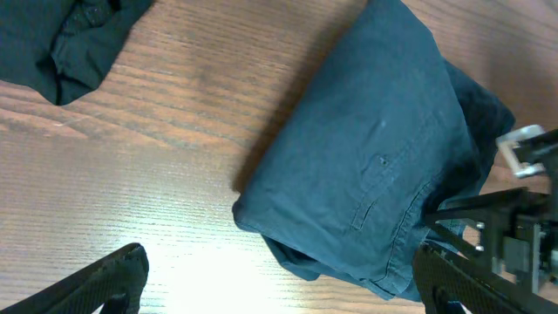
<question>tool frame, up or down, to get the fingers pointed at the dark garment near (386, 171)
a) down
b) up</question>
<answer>a</answer>
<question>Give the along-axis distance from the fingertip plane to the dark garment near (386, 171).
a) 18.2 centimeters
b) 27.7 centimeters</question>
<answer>a</answer>
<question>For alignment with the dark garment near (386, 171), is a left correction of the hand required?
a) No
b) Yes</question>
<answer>a</answer>
